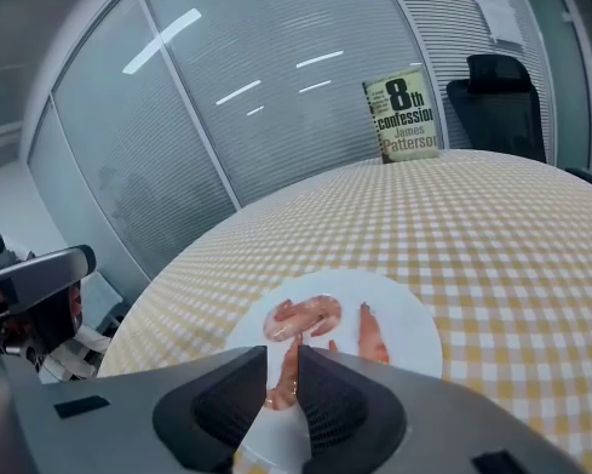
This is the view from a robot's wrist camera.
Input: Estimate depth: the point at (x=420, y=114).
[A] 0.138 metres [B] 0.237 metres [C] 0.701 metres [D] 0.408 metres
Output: [D] 0.408 metres
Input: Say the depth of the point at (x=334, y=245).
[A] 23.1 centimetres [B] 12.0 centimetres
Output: [A] 23.1 centimetres
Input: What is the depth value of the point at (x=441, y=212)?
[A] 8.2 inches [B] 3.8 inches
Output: [A] 8.2 inches
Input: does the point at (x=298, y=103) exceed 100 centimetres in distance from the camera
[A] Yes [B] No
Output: [B] No
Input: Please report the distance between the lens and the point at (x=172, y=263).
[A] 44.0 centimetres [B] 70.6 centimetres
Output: [A] 44.0 centimetres
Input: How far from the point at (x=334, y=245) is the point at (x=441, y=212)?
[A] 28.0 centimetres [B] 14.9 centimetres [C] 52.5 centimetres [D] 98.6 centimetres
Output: [B] 14.9 centimetres
